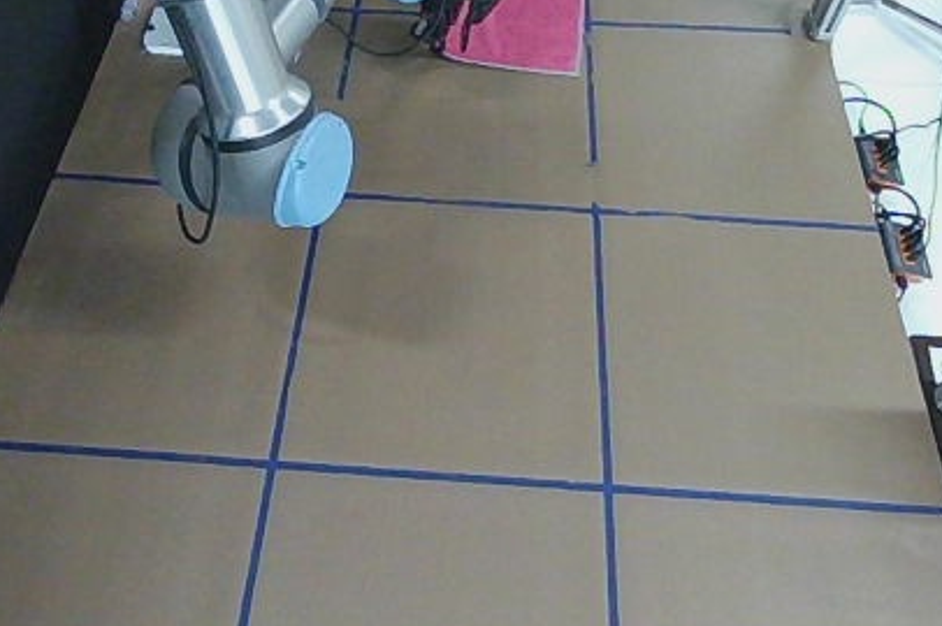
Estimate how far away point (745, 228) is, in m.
1.22
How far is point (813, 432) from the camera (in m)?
1.04
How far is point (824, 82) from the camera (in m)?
1.39
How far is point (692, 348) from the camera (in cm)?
110.9
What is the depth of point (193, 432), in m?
1.04
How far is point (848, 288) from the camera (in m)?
1.16
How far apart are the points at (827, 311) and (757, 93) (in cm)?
40.1
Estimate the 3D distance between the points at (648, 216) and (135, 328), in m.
0.73
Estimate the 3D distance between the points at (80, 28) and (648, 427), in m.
1.19
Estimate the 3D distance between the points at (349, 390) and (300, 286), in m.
0.17
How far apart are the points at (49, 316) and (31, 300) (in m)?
0.04
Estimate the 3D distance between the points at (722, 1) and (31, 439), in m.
1.28
